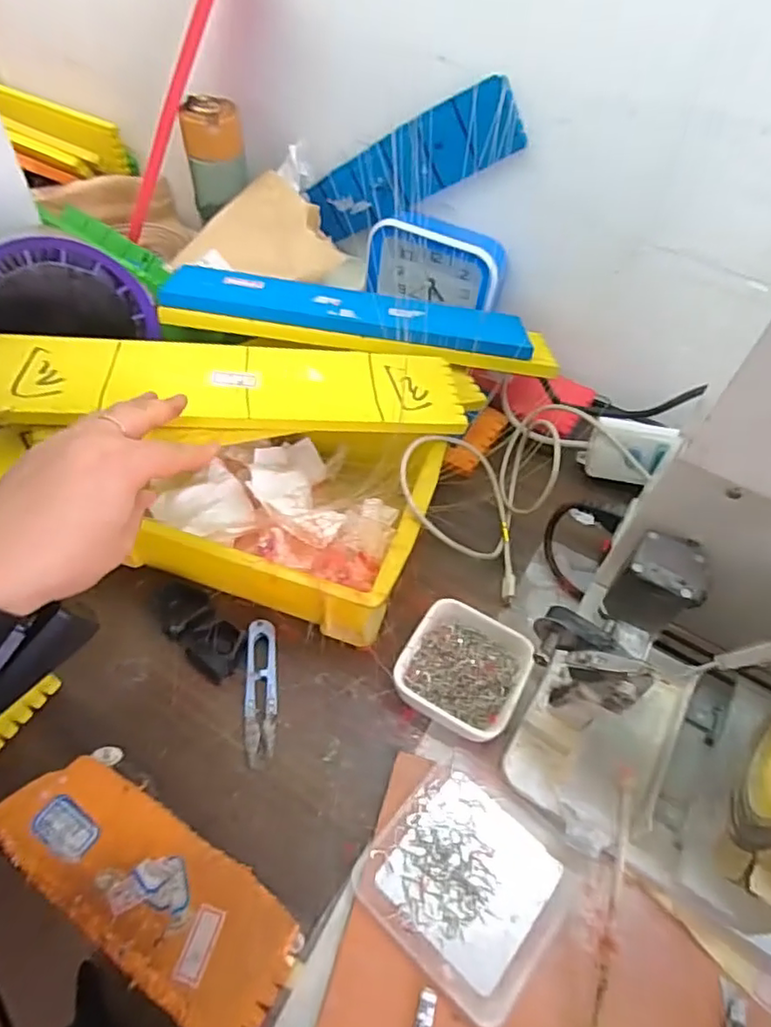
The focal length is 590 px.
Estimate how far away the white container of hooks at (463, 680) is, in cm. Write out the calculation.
Endpoints: (407, 641), (518, 702)
Real size ≈ 9.1 cm
Apparent size = √((518 - 407)² + (702 - 641)²) = 127 px
Depth = focal length · real size / apparent size = 590 · 9.1 / 127 = 42.3 cm
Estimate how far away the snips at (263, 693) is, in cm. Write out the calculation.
Endpoints: (261, 619), (260, 764)
Real size ≈ 10.2 cm
Apparent size = √((261 - 260)² + (764 - 619)²) = 145 px
Depth = focal length · real size / apparent size = 590 · 10.2 / 145 = 41.5 cm
